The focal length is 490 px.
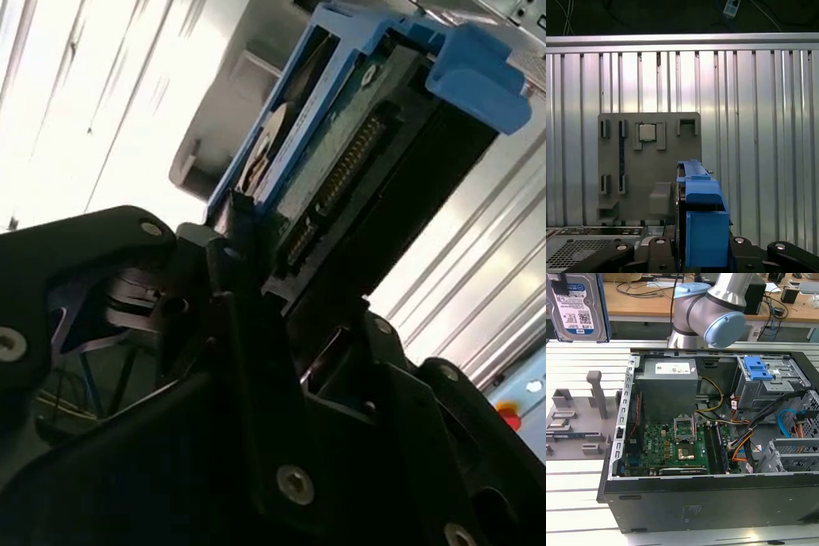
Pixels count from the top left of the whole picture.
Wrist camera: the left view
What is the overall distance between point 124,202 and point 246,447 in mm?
442

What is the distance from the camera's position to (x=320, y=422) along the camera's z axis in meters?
0.087

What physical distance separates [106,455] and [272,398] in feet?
0.085

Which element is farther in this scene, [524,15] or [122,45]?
[122,45]

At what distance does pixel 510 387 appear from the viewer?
1.836 ft

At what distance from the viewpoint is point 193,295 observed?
0.378ft

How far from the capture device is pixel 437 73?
0.094 m

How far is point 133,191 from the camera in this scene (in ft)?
1.540

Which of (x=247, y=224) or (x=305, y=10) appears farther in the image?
(x=305, y=10)

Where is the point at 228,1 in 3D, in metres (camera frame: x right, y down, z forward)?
(-0.036, -0.216, 0.389)

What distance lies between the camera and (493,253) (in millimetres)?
516

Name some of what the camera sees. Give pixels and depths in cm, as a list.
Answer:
- disk [349, 151]: 11.1 cm

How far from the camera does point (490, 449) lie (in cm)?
10.2

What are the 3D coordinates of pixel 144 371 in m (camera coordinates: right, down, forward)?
(-0.428, 0.328, 1.619)

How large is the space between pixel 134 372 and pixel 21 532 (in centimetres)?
165.1

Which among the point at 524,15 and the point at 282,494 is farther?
the point at 524,15

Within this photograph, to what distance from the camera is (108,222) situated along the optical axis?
105 mm

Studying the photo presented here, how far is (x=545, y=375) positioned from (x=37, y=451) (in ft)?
1.944
